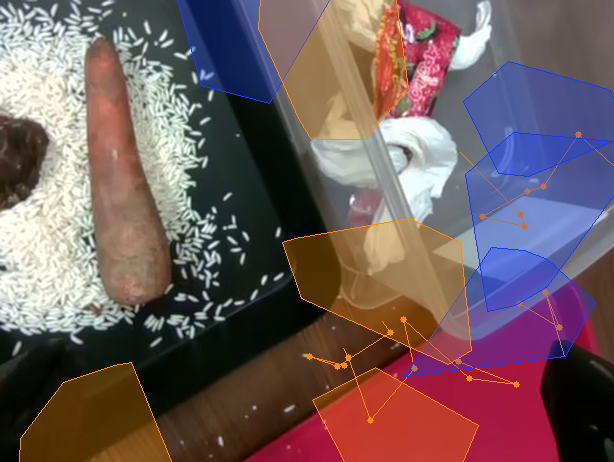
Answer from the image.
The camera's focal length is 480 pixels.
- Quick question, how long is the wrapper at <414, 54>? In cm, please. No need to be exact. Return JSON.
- {"value_cm": 7}
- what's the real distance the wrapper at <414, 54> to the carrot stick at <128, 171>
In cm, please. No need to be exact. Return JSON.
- {"value_cm": 17}
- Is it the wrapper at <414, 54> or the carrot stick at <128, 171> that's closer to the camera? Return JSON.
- {"value": "carrot stick"}
